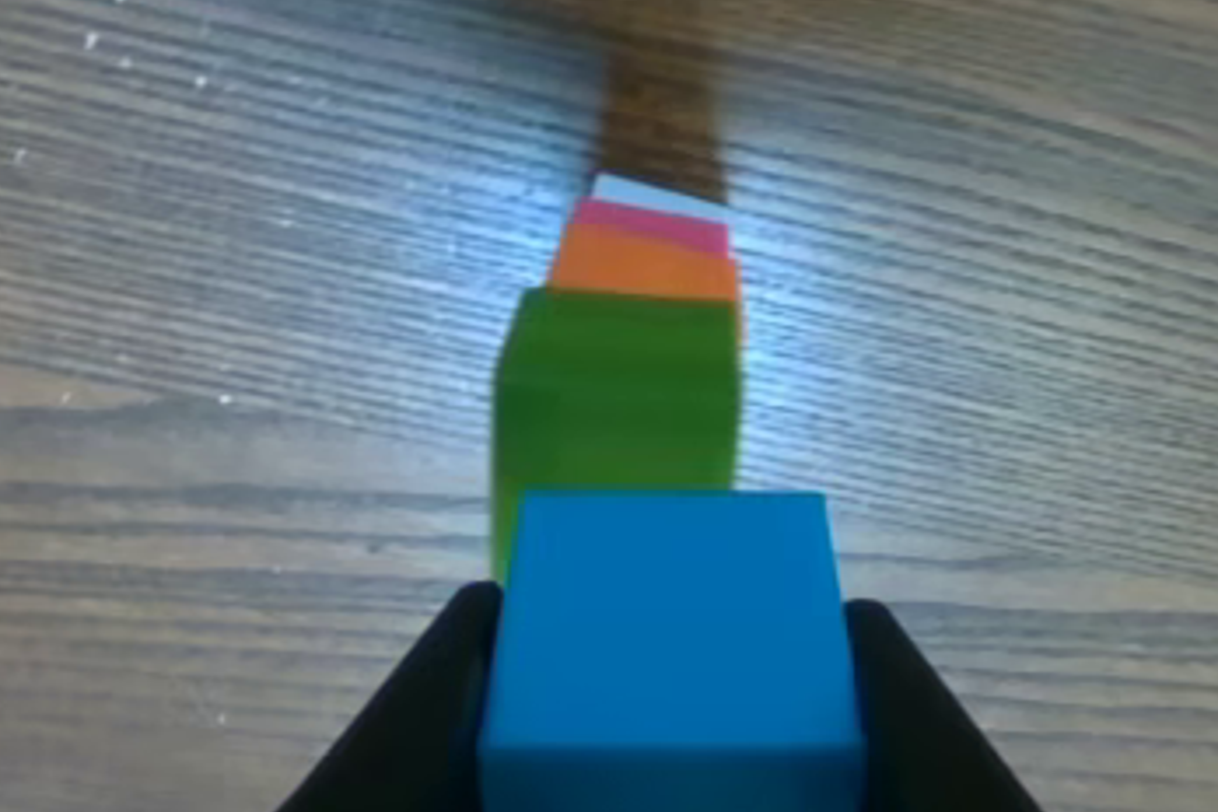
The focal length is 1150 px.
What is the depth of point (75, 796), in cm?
27.2
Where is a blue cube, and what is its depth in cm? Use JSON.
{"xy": [666, 743], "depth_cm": 7.5}
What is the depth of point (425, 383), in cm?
23.1
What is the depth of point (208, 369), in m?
0.230
